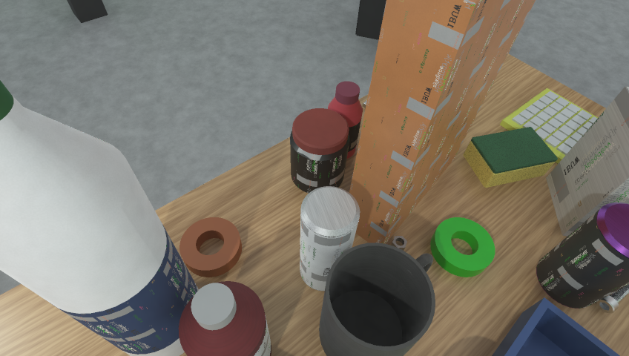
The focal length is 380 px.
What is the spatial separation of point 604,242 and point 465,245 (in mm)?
147

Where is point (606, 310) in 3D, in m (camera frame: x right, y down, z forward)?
(0.323, 0.146, 0.417)

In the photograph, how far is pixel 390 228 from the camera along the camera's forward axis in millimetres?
426

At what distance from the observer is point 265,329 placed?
31.5cm

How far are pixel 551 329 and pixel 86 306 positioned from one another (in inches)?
16.69

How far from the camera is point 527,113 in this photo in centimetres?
59.4

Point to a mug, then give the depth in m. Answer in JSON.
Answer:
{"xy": [376, 302], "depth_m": 0.415}

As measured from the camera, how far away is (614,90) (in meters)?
1.901

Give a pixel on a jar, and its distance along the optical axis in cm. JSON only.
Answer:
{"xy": [318, 149], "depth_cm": 43.1}

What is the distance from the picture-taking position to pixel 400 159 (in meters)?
0.333

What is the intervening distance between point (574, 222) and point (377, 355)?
0.324m

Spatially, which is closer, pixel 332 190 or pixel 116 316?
pixel 116 316

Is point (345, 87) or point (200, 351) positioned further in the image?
point (345, 87)

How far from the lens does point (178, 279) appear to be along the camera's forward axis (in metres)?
0.310

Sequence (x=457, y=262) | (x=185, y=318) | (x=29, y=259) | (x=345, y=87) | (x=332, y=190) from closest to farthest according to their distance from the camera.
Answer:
(x=29, y=259)
(x=185, y=318)
(x=332, y=190)
(x=457, y=262)
(x=345, y=87)

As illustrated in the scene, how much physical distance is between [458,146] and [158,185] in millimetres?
1225

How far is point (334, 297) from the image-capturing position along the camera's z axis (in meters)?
0.404

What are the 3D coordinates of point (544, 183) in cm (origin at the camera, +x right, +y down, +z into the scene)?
(32.5, 0.8, 53.1)

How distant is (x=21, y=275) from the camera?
0.201 metres
